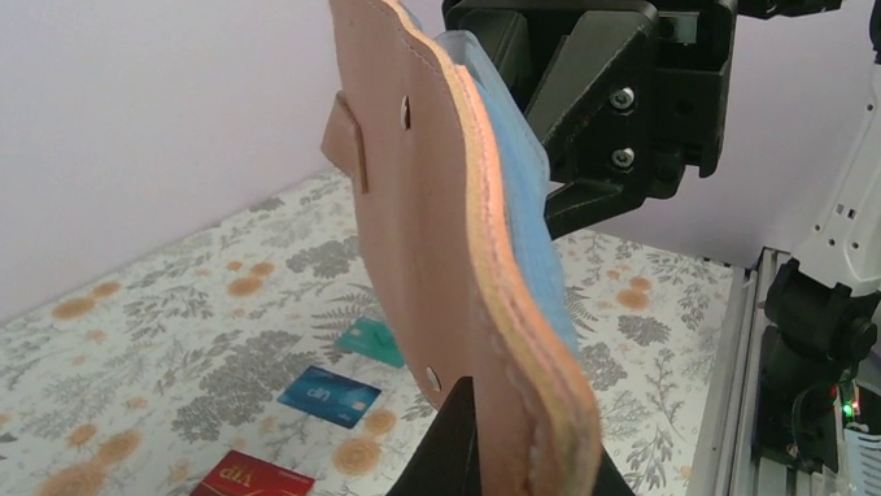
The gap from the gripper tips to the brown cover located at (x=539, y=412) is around 4 cm.
